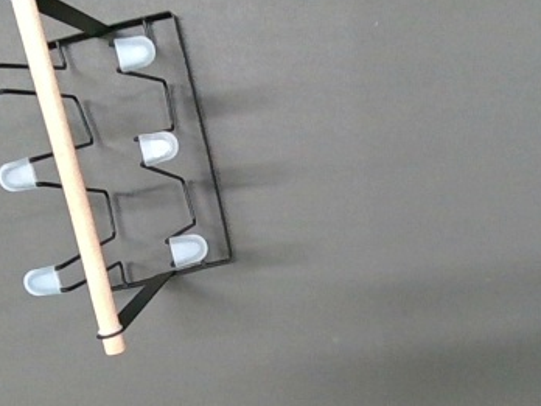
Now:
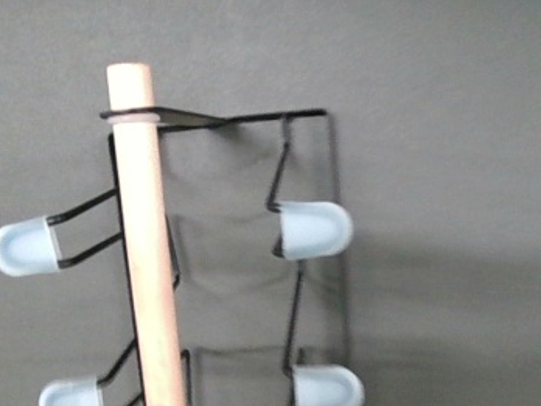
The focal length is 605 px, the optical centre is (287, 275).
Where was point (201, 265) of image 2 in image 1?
[107, 132]
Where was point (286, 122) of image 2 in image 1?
[147, 25]
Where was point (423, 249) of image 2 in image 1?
[255, 101]
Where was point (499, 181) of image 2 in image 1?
[297, 46]
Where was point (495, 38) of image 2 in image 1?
out of view
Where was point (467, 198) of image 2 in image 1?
[277, 61]
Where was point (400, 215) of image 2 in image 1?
[235, 79]
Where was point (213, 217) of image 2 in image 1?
[110, 98]
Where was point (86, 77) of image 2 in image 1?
[9, 12]
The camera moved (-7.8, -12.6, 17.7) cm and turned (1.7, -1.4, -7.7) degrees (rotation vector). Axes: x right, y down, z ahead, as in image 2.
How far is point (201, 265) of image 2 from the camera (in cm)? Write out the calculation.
Match in image 1: (107, 132)
Lens distortion: small
With the camera's turn undone = (107, 132) rotated by (-1.7, 1.4, 7.7) degrees = (143, 130)
Parallax in y = 130 - 265 = -135 px
Pixels from centre = 130 - 275 = -145 px
Depth = (focal length * move down - pixels from centre * move ahead) / parallax = (605 * (-12.6) - (-145) * 17.7) / (-135) = (-7623 - (-2566.5)) / (-135) = -5056.5 / (-135) = 37.5 cm
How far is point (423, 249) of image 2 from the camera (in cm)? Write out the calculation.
Match in image 1: (255, 101)
Lens distortion: small
With the camera's turn undone = (255, 101) rotated by (-1.7, 1.4, 7.7) degrees = (292, 119)
Parallax in x = 292 - 423 = -131 px
Pixels from centre = 292 - 287 = 5 px
Depth = (focal length * move right - pixels from centre * move ahead) / parallax = (605 * (-7.8) - 5 * 17.7) / (-131) = (-4719 - 88.5) / (-131) = -4807.5 / (-131) = 36.7 cm
